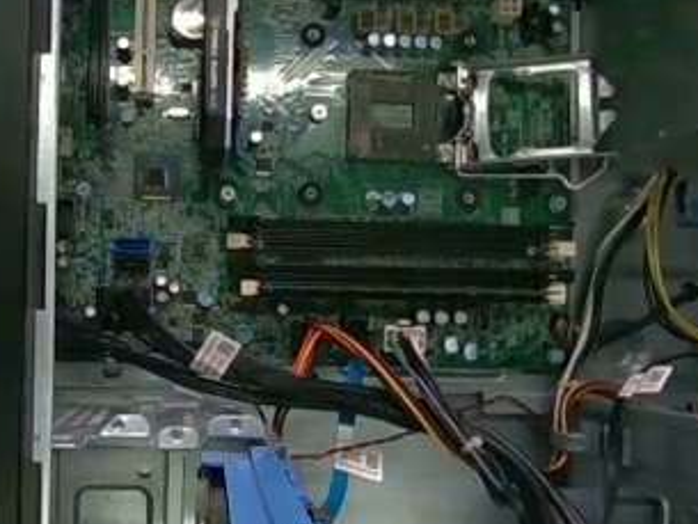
How far is the surface at [559, 355] from where the picture was taken? [millimetres] 446 mm
Compute the depth of the surface at [24, 314] in camera coordinates. [millimetres] 251 mm
Estimate how far from the lens the surface at [397, 35] is. [millimetres] 444 mm
How far from the camera would you say the surface at [101, 490] is? [millimetres] 415 mm
Does the surface at [614, 62] fall at a range of less than 200 mm from the camera? (yes/no) no
Looking at this photo, what's the depth of the surface at [156, 124]? [millimetres] 419 mm
For this image, is the surface at [232, 225] less than 1000 mm away from the camera? (yes/no) yes
Quick check: how far is the surface at [24, 314] from the surface at [614, 62]? [millimetres] 301 mm
